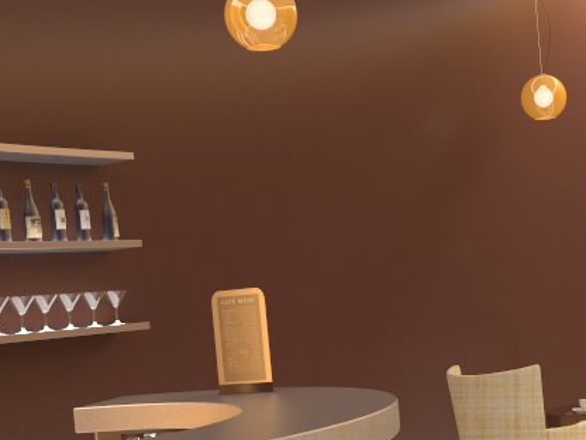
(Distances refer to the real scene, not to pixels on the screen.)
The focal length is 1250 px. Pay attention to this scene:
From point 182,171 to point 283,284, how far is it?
94 centimetres

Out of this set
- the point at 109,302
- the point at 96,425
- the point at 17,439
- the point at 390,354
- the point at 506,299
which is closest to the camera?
the point at 96,425

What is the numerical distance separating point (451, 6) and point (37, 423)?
13.4 feet

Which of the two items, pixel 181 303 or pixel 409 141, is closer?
pixel 181 303

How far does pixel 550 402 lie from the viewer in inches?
339

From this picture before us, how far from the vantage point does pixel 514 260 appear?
8.59 meters

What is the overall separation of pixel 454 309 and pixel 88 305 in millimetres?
2809

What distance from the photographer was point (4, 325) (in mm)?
6132

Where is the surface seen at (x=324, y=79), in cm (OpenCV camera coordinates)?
(20, -87, 790)

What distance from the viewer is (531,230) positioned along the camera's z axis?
28.5 ft

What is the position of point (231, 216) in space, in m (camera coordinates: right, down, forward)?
(-0.35, -0.02, 7.35)

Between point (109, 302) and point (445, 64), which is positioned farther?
point (445, 64)

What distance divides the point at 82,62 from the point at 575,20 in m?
3.93

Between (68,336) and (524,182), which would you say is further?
(524,182)

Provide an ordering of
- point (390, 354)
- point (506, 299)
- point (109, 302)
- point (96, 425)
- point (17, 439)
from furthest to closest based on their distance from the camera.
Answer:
point (506, 299) → point (390, 354) → point (109, 302) → point (17, 439) → point (96, 425)

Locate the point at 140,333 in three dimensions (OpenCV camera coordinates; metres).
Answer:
(-0.81, 0.61, 6.80)

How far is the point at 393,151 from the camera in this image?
26.7ft

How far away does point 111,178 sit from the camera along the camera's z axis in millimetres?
6784

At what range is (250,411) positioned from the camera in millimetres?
4110

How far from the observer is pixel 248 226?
7422mm

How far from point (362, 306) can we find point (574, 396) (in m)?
1.91

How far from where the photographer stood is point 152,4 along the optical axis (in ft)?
23.4

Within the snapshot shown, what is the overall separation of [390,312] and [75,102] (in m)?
2.49
